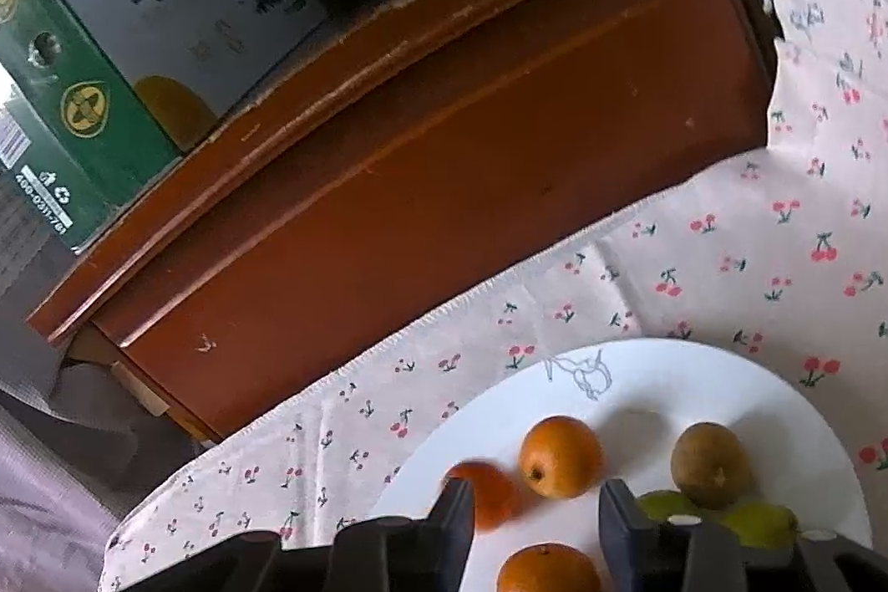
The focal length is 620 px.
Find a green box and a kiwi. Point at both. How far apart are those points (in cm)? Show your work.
Green box: pixel (100, 13), depth ≈ 22.2 cm
Kiwi: pixel (712, 470), depth ≈ 18.7 cm
Difference in the image plane ≈ 34.1 cm
Depth difference = 22.2 - 18.7 = 3.5 cm
Total distance = √(difference in the image plane² + depth difference²) = √(34.1² + 3.5²) = 34.3 cm
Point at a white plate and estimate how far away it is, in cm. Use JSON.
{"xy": [638, 390], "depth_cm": 24.4}
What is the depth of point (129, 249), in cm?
28.5
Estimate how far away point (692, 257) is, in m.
0.294
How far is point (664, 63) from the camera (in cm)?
28.9
